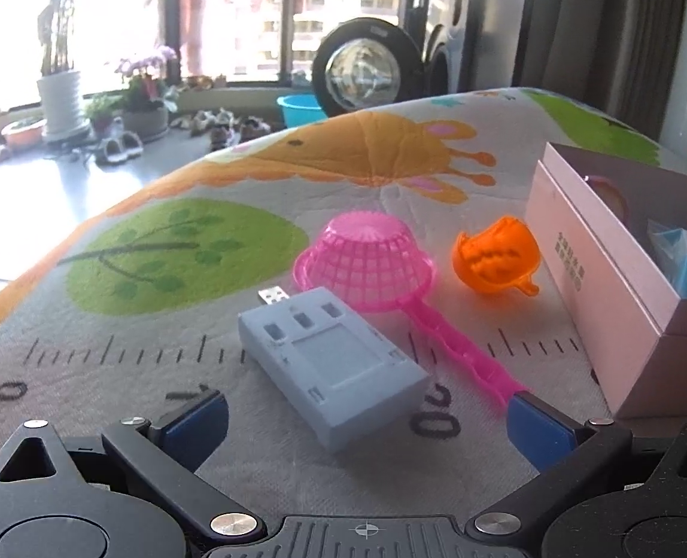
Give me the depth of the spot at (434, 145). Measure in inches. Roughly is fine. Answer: Looks like 17 inches.
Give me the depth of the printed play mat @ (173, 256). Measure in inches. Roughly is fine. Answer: Looks like 11 inches.
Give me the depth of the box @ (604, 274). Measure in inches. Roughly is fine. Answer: Looks like 8 inches.
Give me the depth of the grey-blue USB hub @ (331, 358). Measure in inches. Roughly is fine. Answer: Looks like 7 inches.
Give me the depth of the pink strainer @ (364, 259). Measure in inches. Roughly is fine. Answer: Looks like 9 inches.
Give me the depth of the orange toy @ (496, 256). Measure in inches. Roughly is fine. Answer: Looks like 10 inches.
